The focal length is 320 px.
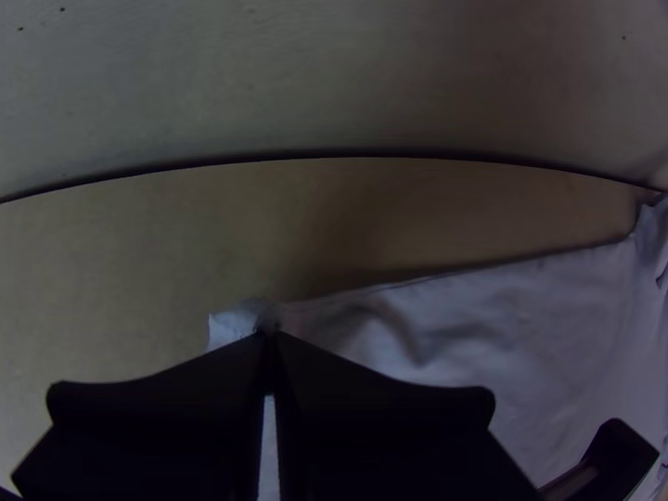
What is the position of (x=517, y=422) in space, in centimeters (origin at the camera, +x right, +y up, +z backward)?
(14.1, -12.0, -18.0)

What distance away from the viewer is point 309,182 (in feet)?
0.688

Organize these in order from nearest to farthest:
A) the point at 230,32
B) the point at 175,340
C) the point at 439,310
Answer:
the point at 230,32, the point at 175,340, the point at 439,310

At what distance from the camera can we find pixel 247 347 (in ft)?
0.270

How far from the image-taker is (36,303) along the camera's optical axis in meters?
0.155

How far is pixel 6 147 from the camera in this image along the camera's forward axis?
141 millimetres

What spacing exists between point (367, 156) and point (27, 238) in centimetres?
28.5

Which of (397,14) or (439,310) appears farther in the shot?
(439,310)

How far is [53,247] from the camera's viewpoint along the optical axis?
0.169 metres

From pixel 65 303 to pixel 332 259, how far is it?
186mm

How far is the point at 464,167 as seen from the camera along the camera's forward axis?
23.5cm

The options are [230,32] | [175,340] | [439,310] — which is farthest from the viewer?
[439,310]

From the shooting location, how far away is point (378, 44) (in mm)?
147

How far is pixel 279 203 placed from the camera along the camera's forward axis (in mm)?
202

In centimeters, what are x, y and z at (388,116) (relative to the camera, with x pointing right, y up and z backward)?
(4.0, 9.0, -20.4)

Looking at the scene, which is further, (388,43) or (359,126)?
(359,126)

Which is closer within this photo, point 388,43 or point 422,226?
point 388,43

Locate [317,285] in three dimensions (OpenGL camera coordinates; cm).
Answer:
(-0.9, -2.1, -19.1)

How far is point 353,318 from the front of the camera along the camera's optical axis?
0.618 ft

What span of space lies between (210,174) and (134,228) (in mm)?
63

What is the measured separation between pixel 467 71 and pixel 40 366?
34.9cm

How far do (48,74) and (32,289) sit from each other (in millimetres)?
158

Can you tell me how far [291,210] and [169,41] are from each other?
0.127 meters
